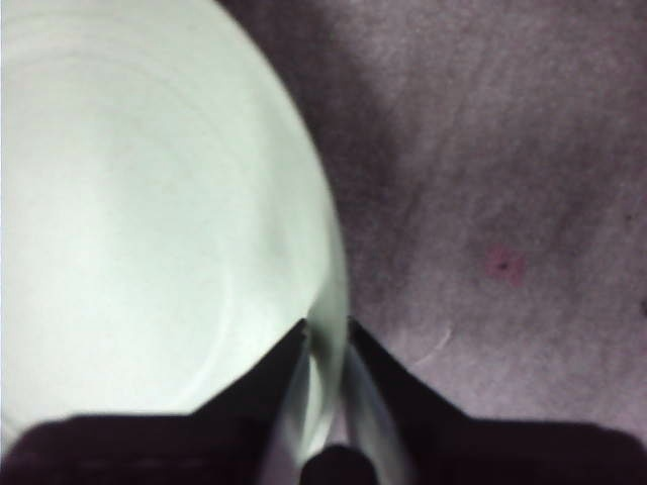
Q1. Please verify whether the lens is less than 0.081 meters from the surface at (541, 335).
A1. no

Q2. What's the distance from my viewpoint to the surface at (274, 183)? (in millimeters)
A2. about 140 millimeters

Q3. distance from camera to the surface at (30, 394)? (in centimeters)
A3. about 17.7 centimeters

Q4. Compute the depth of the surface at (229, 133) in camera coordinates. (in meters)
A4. about 0.139 meters

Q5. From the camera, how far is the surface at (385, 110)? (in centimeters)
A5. about 13.1 centimeters

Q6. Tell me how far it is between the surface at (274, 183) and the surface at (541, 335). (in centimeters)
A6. about 9.0 centimeters

